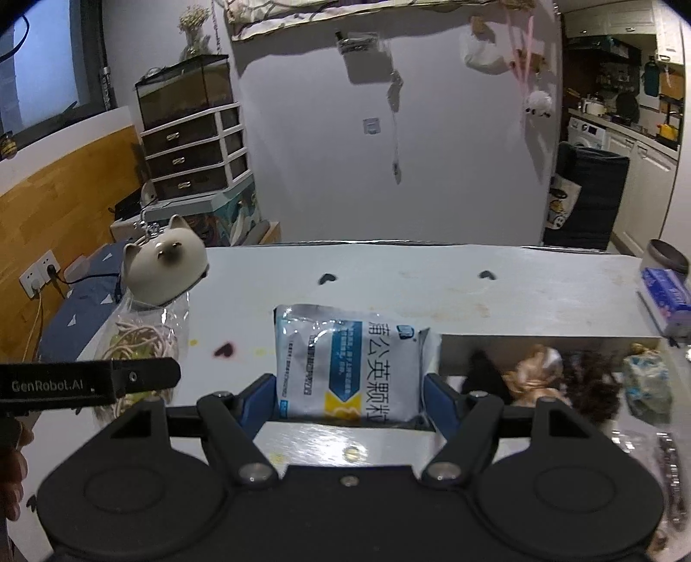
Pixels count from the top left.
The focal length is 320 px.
> Guess how far the open box at (555, 342) is from the lens. Reply in plain English.
12.0 in or so.
> Give the depth of point (144, 420) relative to the camera. Reply in plain English.
2.8 in from the camera.
> How far away does point (540, 153) sit from the point where this was shot? Reply in plain English.
Approximately 36.2 in.
> Check which of point (125, 303) and point (618, 240) is farther from the camera. Reply in plain English.
I think point (618, 240).
> point (340, 110) further than 70 in from cam
Return a boolean.
false
> Camera-wise, point (262, 164) or point (255, 330), which is closer? Reply in plain English.
Point (255, 330) is nearer the lens.
> What is the distance between point (144, 420) and the open box at (555, 342), measured point to point? Reply in plain English.
I get 14.4 in.
